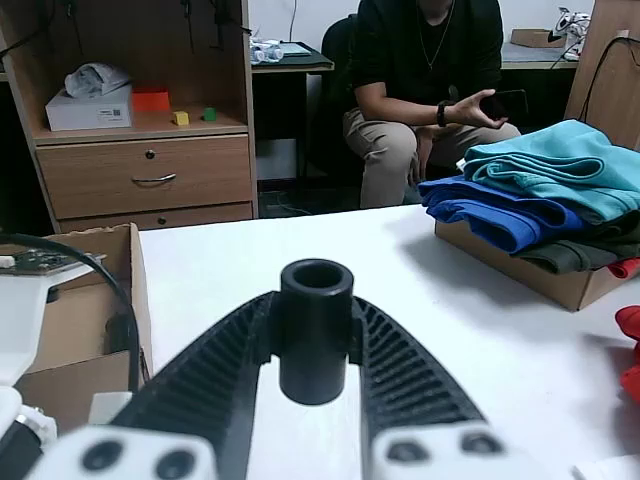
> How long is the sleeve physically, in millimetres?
The longest visible dimension of the sleeve is 42mm.
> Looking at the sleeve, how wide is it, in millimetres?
The physical width of the sleeve comes out to 20mm.
